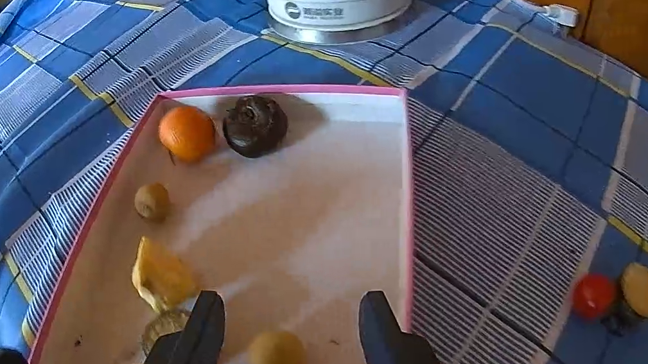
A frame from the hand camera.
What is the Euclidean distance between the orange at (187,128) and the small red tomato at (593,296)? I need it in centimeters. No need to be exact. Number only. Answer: 27
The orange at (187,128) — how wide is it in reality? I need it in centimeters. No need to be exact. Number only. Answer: 4
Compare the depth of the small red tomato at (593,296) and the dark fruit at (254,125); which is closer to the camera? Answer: small red tomato
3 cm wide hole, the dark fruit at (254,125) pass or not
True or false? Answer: False.
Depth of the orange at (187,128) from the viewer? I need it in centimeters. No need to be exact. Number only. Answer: 26
